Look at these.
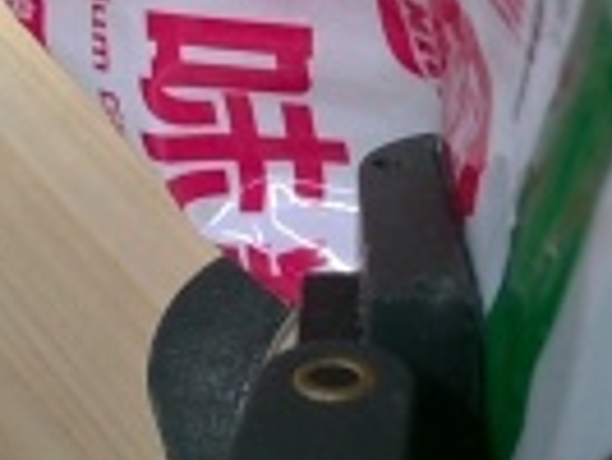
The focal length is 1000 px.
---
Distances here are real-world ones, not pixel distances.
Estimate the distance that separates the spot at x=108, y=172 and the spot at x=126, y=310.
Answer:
43 mm.
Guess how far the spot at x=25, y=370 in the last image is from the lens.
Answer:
239 mm.
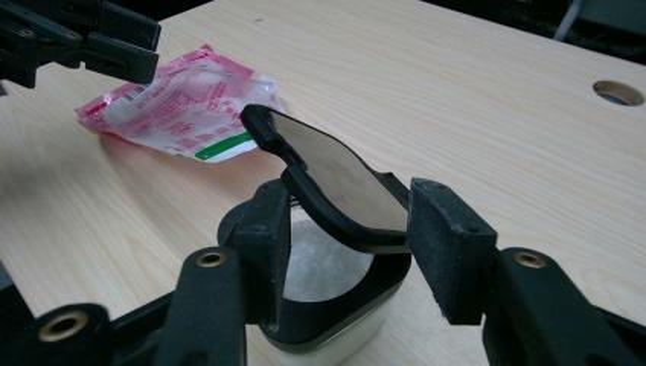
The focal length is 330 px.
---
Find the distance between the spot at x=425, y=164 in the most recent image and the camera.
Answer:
294 mm.
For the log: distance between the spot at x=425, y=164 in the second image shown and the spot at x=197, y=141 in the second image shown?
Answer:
191 mm.
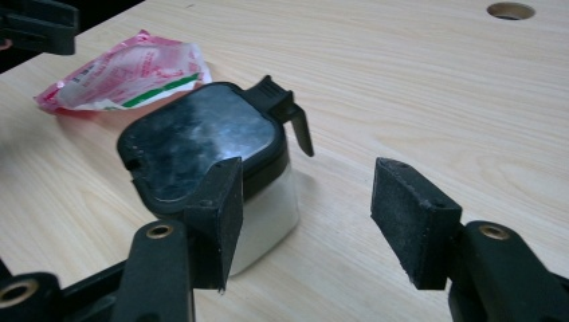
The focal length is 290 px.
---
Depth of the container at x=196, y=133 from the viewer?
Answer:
146 mm.
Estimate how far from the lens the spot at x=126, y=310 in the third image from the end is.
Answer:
241 mm.
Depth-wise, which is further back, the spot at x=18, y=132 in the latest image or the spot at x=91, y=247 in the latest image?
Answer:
The spot at x=18, y=132 in the latest image.
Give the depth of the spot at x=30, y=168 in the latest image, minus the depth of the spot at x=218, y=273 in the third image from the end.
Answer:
137 mm.
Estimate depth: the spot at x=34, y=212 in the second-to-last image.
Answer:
262 mm.
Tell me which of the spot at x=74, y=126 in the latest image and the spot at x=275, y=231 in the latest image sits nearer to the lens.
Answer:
The spot at x=275, y=231 in the latest image.
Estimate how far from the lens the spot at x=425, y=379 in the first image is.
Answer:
80 mm.
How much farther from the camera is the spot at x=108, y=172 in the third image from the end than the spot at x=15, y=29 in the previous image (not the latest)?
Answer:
84 mm.
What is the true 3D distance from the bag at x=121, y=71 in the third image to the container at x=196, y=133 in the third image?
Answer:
232 mm.
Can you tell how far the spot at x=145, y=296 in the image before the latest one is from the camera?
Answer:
218 mm.
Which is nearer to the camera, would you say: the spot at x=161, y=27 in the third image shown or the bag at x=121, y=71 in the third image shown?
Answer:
The bag at x=121, y=71 in the third image shown.
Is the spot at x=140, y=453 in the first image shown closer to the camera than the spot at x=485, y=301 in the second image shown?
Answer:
No.
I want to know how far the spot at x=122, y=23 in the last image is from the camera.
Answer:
471 mm.
